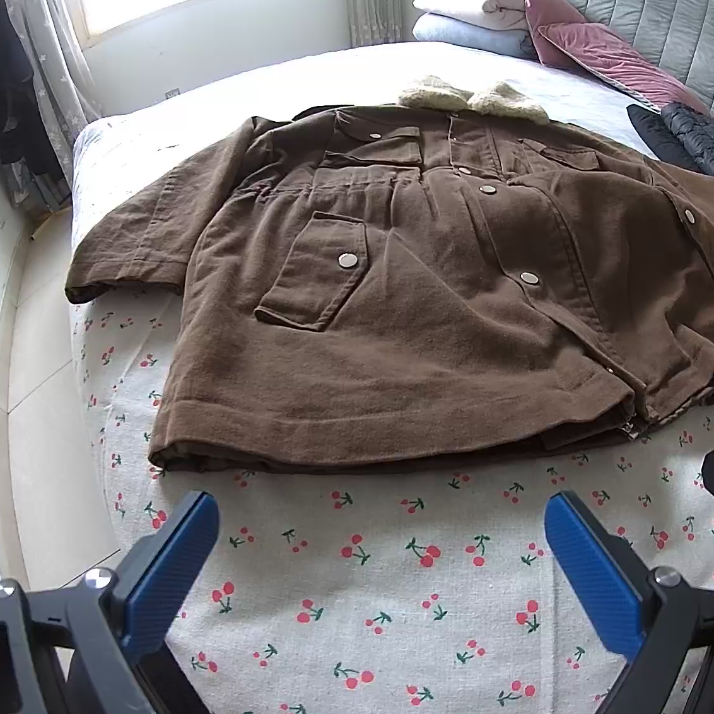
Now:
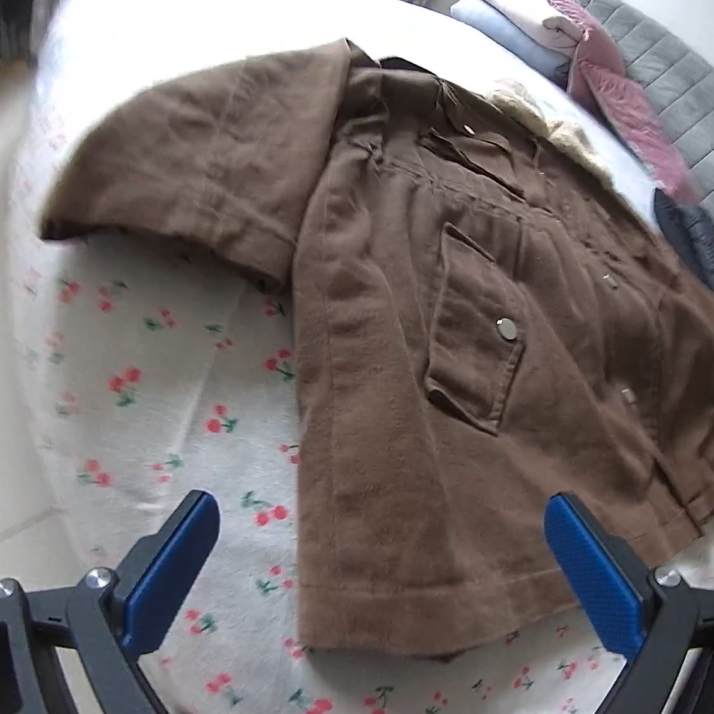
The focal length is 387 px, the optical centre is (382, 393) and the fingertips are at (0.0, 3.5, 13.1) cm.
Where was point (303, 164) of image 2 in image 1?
[198, 218]
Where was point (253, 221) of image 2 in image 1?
[165, 259]
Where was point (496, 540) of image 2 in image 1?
[280, 393]
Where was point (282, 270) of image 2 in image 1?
[180, 278]
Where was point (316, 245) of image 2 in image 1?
[194, 258]
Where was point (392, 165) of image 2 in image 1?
[277, 192]
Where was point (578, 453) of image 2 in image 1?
[423, 333]
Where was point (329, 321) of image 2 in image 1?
[192, 293]
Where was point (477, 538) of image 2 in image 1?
[261, 390]
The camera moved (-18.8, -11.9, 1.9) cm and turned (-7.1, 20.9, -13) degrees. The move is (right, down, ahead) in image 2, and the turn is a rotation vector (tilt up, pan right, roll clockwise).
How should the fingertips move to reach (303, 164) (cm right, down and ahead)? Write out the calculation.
Match in image 1: (198, 218)
Lens distortion: too large to triangulate
Depth by eye ≈ 21.5 cm
Right of the camera ≈ -5.1 cm
Down from the camera ≈ -14.8 cm
From the fingertips = (right, down, depth) - fingertips = (-5.1, -14.8, 21.5) - (0.0, 3.5, 13.1) = (-5.1, -18.3, 8.4) cm
Is that point where the fingertips would close? no
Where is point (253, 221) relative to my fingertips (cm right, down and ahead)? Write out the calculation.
Match in image 1: (165, 259)
Lens distortion: too large to triangulate
Depth by eye ≈ 18.6 cm
Right of the camera ≈ -6.9 cm
Down from the camera ≈ -9.3 cm
From the fingertips = (right, down, depth) - fingertips = (-6.9, -9.3, 18.6) - (0.0, 3.5, 13.1) = (-6.9, -12.8, 5.5) cm
Is that point where the fingertips would close? no
